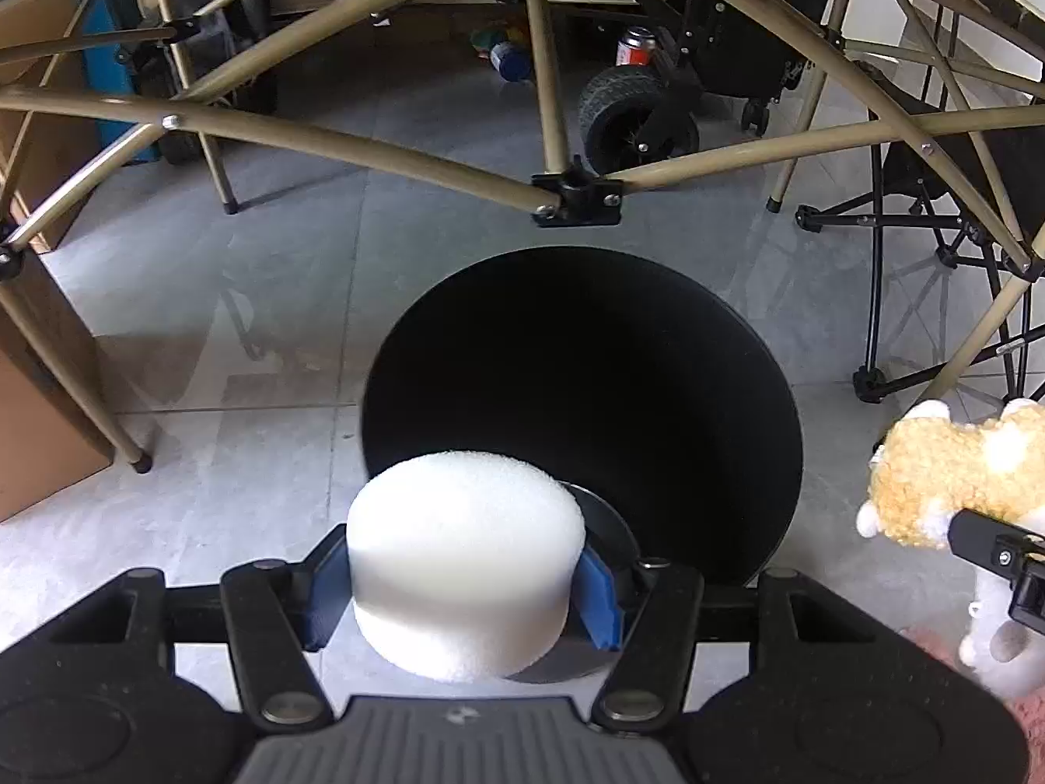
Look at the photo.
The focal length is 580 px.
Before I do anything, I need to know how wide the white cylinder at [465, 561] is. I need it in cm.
I'd estimate 4.8cm.
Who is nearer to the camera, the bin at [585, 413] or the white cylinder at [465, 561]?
The white cylinder sits closer.
